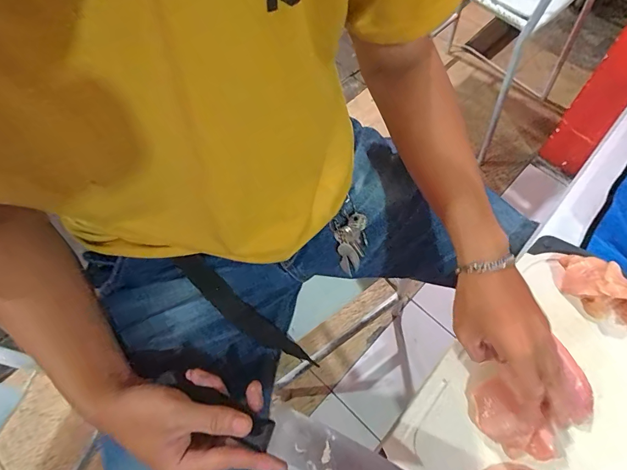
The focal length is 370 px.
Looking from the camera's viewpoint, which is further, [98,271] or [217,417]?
[98,271]

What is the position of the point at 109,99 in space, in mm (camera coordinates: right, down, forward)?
(-117, -79, 228)

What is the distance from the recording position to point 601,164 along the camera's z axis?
50.3 centimetres

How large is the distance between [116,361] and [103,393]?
0.103ft

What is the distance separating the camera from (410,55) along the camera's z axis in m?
0.346

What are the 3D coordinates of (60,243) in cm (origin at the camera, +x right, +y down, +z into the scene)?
(-24.7, 0.8, 39.4)

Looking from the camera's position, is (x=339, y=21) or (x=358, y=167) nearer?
(x=339, y=21)

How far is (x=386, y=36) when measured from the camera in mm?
296

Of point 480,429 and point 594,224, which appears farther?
point 594,224

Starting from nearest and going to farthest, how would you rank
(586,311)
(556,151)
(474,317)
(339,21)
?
1. (339,21)
2. (474,317)
3. (586,311)
4. (556,151)

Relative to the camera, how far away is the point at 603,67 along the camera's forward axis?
793 mm

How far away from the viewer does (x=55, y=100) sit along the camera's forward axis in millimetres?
222

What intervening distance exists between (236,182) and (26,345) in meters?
0.228

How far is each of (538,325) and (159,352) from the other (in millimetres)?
373

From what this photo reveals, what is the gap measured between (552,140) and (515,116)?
19.3 cm

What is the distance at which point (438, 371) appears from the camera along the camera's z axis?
0.394 metres

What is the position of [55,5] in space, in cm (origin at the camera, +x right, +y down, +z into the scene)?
(-11.9, -10.7, 18.5)

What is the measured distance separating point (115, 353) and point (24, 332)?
0.236 ft

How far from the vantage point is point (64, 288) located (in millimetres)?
371

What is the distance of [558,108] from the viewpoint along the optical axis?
117.1 cm

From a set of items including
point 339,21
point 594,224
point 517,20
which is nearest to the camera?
point 339,21

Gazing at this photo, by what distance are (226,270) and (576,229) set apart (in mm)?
438

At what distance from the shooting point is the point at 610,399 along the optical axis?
0.353 m
